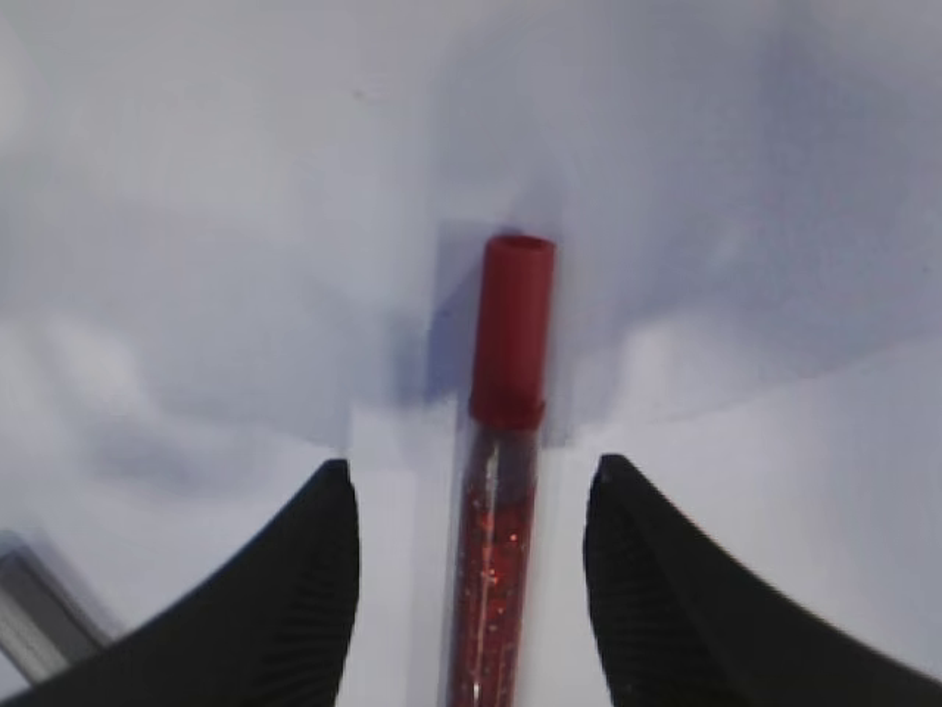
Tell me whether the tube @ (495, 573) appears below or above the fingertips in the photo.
below
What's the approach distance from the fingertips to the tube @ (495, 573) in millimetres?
8 mm
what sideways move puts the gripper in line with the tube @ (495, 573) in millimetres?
right: 6 mm
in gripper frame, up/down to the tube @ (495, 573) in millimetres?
down: 28 mm
